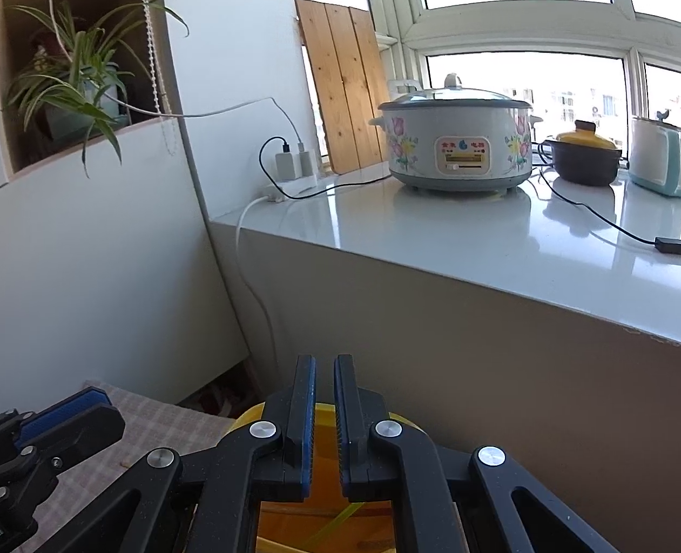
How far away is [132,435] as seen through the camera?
1.168 ft

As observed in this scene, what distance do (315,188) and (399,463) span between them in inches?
24.20

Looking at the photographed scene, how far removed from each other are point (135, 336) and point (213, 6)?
620mm

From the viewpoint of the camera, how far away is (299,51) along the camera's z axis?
1.937 feet

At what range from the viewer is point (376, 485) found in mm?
67

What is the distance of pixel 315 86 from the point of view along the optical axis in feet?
2.09

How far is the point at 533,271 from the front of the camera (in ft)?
0.86

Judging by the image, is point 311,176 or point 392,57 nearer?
point 311,176

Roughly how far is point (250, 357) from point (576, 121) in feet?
2.81

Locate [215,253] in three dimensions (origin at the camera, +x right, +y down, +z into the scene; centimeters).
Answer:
(-23.1, -4.3, 58.7)

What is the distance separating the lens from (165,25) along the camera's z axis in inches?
14.89

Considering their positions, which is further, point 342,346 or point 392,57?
point 392,57

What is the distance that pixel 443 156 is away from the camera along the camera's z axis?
433 millimetres

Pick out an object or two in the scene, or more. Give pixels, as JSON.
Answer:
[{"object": "window counter", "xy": [493, 244]}]

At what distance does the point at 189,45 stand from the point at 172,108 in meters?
0.12

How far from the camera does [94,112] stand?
228 millimetres

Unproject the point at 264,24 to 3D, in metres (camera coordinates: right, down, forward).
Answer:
(-0.144, -0.504, 0.511)

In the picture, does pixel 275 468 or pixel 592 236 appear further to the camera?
pixel 592 236
